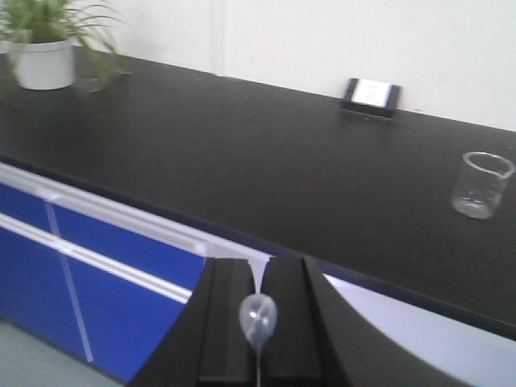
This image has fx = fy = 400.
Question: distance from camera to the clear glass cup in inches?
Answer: 25.2 inches

